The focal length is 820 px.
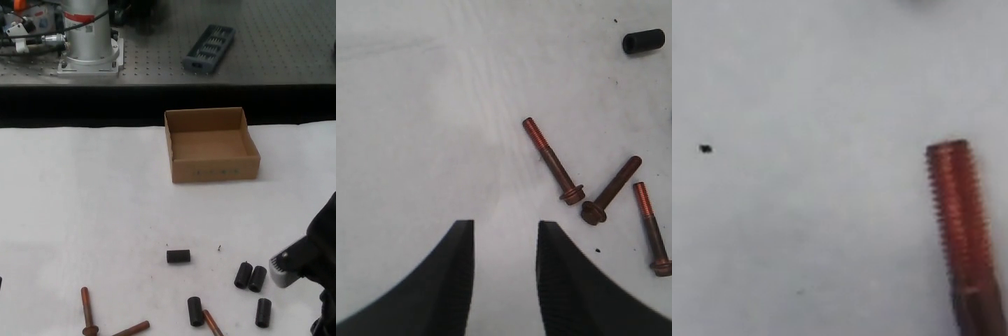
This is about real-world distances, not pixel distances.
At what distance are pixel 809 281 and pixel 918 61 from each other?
5.1 centimetres

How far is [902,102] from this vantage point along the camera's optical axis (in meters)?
0.164

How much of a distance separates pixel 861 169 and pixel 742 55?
32 millimetres

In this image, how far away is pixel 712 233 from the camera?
17.2 cm

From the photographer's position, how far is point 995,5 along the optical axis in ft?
0.523

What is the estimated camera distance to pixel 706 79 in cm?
16.6

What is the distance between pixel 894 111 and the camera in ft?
0.540

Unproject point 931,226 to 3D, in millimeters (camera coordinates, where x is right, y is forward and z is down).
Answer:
(19, 168, 12)

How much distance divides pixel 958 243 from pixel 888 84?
3.5cm

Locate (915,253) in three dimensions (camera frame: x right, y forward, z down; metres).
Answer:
(0.016, 0.169, 0.018)

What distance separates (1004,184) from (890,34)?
0.038 m

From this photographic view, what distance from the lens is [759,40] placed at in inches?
6.46

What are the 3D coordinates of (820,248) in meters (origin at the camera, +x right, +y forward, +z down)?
(-0.004, 0.171, 0.017)

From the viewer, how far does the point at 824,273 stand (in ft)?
0.563

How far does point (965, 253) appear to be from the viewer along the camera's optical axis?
0.521 ft

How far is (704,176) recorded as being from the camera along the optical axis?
6.69 inches

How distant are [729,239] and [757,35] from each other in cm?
4.2
